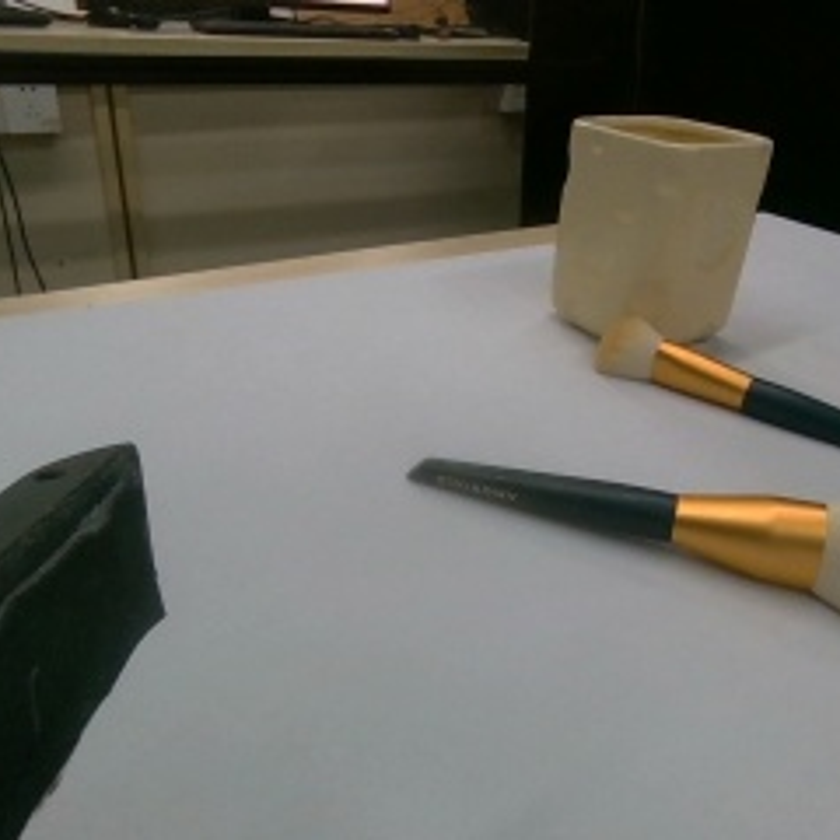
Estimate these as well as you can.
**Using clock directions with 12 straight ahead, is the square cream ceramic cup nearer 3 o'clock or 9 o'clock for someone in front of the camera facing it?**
9 o'clock

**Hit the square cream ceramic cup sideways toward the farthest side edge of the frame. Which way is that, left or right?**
Left

